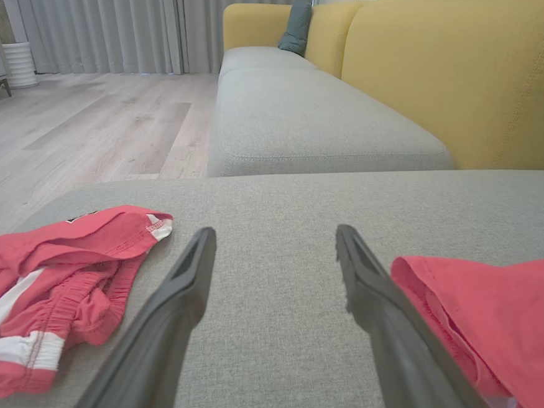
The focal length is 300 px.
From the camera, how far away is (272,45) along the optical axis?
256.7 centimetres

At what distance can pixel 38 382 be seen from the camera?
0.577 ft

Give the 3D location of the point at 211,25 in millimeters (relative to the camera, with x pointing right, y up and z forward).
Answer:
(-653, 1934, 3300)

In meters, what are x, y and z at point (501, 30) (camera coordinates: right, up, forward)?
(0.475, 0.360, 0.611)

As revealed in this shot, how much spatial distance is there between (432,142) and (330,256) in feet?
1.853

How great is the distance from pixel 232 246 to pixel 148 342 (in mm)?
245

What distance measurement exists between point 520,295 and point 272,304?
176 millimetres

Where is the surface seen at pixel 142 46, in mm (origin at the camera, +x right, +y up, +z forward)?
(-1405, 1707, 3283)

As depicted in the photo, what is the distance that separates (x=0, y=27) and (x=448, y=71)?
3432 mm

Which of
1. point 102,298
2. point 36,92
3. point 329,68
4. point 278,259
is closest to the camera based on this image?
point 102,298

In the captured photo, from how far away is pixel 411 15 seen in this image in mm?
948

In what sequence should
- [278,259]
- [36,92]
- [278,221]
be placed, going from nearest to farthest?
[278,259]
[278,221]
[36,92]

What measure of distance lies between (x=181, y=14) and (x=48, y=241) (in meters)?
3.677

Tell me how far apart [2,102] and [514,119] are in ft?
10.117

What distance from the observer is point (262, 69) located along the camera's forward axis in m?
1.408

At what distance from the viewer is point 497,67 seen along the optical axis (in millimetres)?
619

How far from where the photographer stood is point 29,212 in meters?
1.011

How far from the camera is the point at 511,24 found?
591mm

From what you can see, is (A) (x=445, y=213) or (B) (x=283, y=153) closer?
(A) (x=445, y=213)

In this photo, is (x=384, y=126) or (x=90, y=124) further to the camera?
(x=90, y=124)

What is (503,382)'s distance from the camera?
14.5 cm

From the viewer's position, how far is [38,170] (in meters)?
1.280

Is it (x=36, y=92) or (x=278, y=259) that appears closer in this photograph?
(x=278, y=259)
